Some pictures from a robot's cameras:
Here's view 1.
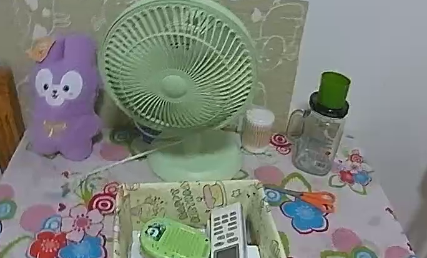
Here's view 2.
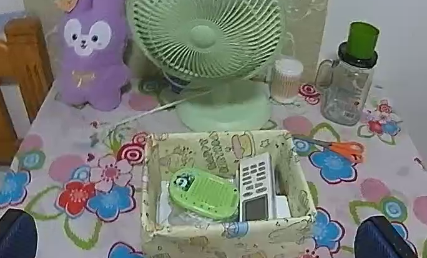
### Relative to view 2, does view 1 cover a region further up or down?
up

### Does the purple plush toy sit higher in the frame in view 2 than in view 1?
yes

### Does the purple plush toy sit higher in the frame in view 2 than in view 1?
yes

